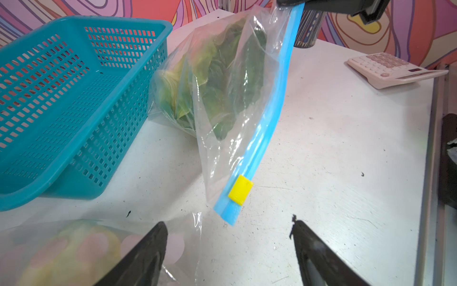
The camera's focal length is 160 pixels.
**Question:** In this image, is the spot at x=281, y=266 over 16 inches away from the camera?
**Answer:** Nope.

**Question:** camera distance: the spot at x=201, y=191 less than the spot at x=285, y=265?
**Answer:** Nope.

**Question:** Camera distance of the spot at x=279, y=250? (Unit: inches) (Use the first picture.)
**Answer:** About 8 inches.

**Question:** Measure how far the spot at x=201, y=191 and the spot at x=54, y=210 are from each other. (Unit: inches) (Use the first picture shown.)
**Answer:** About 8 inches.

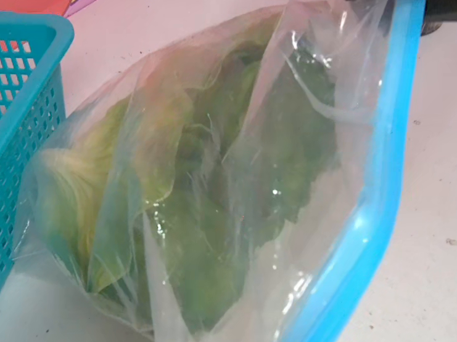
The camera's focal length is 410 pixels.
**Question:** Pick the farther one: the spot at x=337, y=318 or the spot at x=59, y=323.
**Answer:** The spot at x=59, y=323.

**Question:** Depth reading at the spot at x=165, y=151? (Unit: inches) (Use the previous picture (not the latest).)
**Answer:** About 11 inches.

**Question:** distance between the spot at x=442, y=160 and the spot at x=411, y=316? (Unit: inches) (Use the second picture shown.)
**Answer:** About 6 inches.

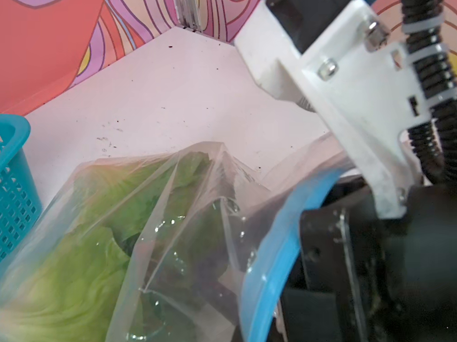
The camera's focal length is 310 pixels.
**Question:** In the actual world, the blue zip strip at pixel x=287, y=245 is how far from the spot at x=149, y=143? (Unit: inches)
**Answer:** About 15 inches.

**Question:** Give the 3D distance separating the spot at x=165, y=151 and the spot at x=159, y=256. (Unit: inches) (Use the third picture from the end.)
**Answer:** About 8 inches.

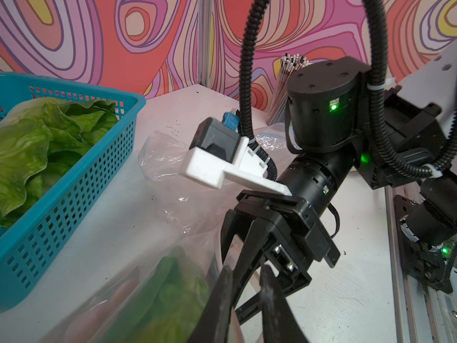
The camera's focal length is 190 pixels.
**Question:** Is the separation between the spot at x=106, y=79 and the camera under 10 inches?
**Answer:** Nope.

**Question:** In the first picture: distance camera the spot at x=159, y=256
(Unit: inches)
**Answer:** About 3 inches.

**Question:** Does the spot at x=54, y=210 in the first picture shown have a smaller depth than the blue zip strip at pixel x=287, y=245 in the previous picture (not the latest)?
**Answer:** Nope.

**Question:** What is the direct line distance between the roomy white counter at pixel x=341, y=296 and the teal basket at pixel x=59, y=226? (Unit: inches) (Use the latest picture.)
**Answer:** About 15 inches.

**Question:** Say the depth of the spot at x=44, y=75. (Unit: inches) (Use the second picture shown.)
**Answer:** About 11 inches.

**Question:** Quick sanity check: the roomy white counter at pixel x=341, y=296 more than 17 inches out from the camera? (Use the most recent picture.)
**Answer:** Nope.

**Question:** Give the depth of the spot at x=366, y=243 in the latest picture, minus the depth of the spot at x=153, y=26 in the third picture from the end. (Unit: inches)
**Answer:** -8 inches.

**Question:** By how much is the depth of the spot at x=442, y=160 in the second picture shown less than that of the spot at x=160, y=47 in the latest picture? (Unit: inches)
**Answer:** 10 inches.

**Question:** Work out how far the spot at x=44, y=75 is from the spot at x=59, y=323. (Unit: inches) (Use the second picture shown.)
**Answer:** About 6 inches.

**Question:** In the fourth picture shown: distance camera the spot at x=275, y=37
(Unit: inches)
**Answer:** About 24 inches.

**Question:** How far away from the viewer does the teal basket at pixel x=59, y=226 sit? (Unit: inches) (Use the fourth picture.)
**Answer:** About 10 inches.

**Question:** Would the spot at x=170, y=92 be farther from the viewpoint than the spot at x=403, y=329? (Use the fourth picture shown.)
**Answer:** Yep.

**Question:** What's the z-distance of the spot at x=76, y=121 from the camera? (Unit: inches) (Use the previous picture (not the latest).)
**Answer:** About 20 inches.

